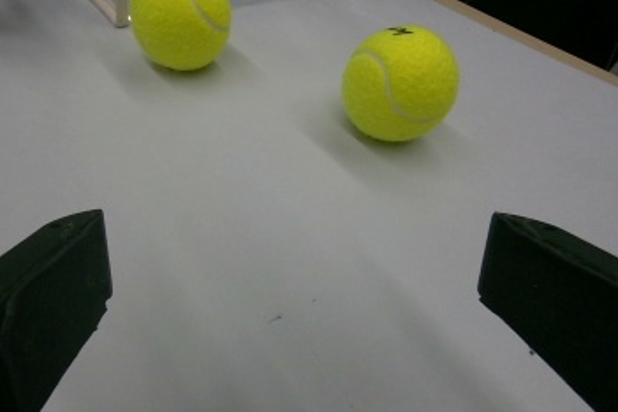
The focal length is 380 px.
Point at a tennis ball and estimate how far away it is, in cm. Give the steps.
Location: (400, 76)
Edge pixels: (342, 84), (458, 84)
Apparent size = 458 - 342 = 116 px
Actual size ~ 6.3 cm
Depth = focal length * actual size / apparent size = 380 * 6.3 / 116 = 20.6 cm
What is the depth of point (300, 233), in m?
0.190
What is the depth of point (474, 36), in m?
0.376
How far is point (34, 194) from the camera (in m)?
0.188
